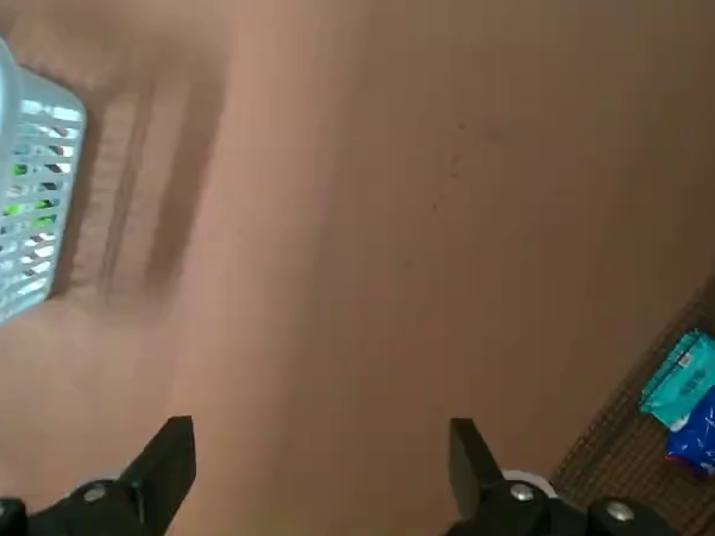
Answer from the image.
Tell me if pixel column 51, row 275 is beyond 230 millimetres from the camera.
Yep.
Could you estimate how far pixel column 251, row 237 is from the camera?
542 millimetres.
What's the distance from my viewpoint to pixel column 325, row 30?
500 millimetres.
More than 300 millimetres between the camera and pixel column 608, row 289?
Yep.
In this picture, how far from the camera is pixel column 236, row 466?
602 millimetres.
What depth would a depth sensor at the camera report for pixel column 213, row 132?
517 millimetres.
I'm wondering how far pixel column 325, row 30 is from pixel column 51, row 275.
424 millimetres.
